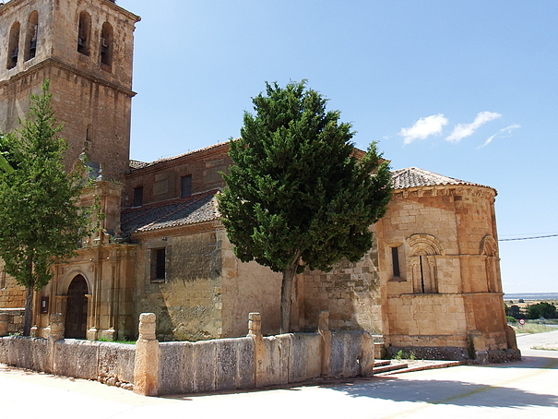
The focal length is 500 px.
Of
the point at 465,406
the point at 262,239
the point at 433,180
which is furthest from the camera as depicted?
the point at 433,180

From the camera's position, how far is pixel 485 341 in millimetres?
16849

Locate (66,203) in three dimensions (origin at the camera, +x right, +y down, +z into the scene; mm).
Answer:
(-7162, -200, 16635)

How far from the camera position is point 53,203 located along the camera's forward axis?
15.2 metres

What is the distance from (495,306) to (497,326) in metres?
0.64

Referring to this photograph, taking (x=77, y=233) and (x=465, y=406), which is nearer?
(x=465, y=406)

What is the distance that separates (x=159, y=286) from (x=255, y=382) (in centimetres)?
684

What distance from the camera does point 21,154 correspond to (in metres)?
15.8

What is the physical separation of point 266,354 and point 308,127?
18.4 feet

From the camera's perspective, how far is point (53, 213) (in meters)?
15.3

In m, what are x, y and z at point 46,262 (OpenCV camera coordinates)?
(-7.56, 1.73, 16.06)

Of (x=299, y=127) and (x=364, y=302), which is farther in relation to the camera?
(x=364, y=302)

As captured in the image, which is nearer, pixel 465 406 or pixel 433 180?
pixel 465 406

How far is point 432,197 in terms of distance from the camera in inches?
692

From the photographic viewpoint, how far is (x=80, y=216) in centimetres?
1599

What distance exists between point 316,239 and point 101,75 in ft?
56.3

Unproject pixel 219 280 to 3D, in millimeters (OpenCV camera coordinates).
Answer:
(-1801, 2139, 15302)

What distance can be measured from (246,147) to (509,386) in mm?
8491

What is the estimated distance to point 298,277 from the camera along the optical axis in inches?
731

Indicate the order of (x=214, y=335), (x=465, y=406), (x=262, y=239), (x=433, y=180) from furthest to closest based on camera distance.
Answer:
(x=433, y=180), (x=214, y=335), (x=262, y=239), (x=465, y=406)

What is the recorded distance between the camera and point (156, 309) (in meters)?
16.8

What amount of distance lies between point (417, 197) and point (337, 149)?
5.83 meters

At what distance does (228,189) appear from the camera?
1328cm
